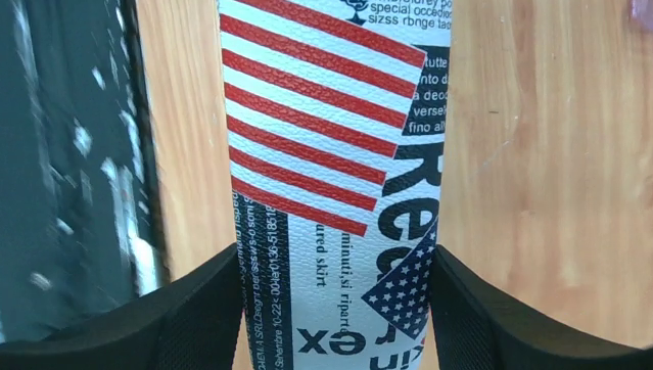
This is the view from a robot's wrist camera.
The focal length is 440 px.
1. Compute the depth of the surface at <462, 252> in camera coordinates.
about 31.8 cm
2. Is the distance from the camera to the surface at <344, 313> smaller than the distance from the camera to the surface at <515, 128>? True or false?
true
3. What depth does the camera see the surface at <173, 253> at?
about 32.2 cm
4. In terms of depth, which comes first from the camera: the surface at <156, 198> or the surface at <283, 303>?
the surface at <283, 303>
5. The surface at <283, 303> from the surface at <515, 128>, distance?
about 24.5 cm
